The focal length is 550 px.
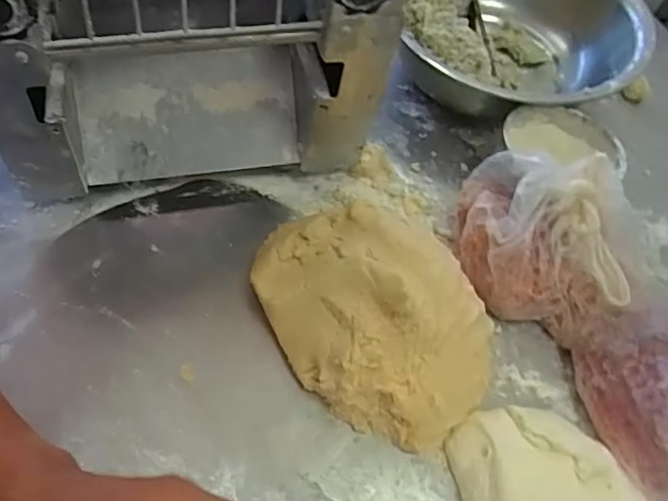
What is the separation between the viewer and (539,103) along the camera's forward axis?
2.583 feet

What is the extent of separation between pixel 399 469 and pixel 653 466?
0.805 ft

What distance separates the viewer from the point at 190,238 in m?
0.698

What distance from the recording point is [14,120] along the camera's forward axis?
21.31 inches

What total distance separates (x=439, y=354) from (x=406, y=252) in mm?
113

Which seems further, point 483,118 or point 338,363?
point 483,118

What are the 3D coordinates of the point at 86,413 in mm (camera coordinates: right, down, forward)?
(-263, 173, 554)

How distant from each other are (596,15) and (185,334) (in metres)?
0.857

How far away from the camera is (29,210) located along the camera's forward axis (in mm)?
675

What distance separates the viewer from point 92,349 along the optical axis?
0.593 meters

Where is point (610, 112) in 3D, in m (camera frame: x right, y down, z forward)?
(0.455, -0.232, 1.007)

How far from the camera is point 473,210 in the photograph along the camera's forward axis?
71.8 cm

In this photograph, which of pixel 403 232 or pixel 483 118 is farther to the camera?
pixel 483 118

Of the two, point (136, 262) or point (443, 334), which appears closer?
point (443, 334)

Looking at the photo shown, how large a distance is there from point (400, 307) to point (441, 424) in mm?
131

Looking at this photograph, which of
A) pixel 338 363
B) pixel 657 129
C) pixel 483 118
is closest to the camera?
pixel 338 363

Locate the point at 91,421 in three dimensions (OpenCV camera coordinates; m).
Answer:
(-0.255, 0.180, 0.551)

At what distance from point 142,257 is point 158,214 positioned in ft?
0.246

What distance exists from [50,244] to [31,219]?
5.0 centimetres

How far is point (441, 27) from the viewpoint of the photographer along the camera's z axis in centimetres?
88.2

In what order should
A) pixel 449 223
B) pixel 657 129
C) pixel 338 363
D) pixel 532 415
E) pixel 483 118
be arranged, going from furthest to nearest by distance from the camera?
pixel 657 129 > pixel 483 118 > pixel 449 223 > pixel 532 415 > pixel 338 363

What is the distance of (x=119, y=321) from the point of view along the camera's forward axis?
0.613m

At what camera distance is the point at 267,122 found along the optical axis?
71.4 cm
